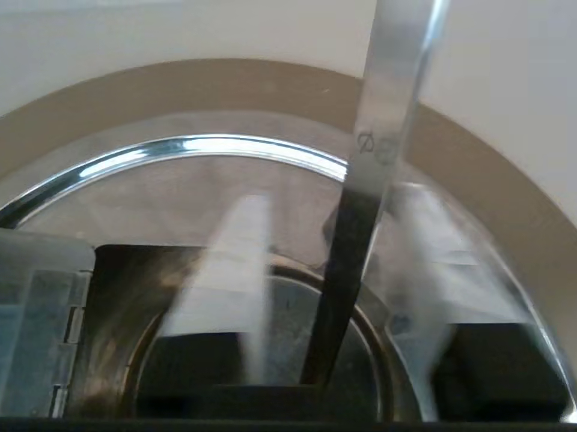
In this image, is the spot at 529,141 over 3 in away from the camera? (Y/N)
Y
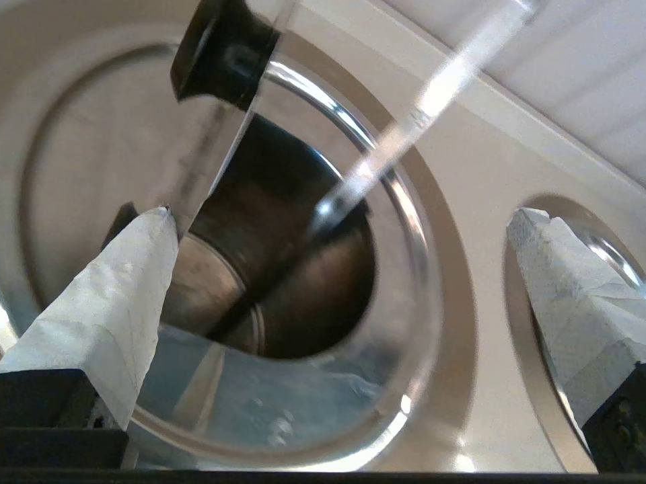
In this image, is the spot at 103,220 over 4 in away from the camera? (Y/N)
Y
